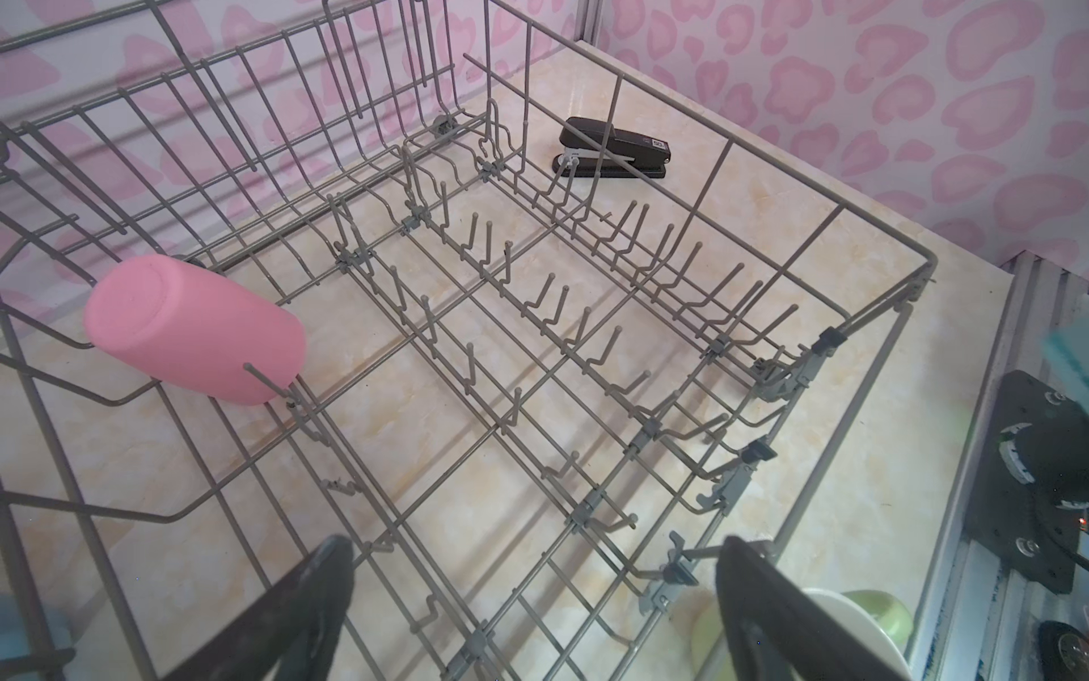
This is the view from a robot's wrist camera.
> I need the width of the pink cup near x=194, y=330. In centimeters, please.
7.1 centimetres.
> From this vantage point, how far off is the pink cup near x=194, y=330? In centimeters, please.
22.5 centimetres.
